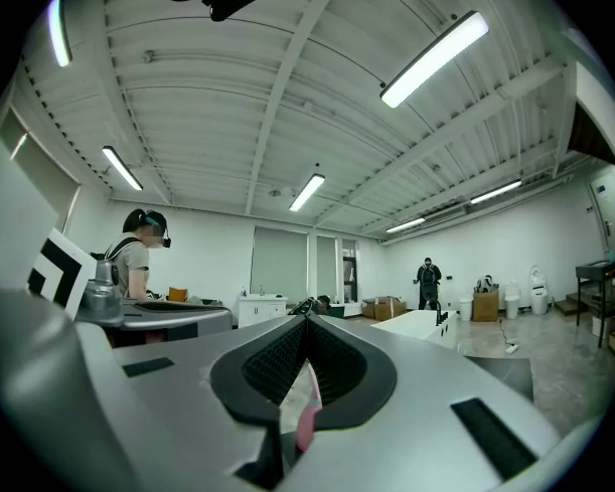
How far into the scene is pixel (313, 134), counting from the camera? 1.64 metres.
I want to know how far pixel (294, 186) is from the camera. 2.79 metres.
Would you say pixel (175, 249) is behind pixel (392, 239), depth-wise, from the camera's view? No.
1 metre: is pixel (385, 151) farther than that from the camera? Yes.
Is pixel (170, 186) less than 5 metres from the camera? Yes.
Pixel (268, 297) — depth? 3.28 metres.
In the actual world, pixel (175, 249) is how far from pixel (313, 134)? 3.68 metres.
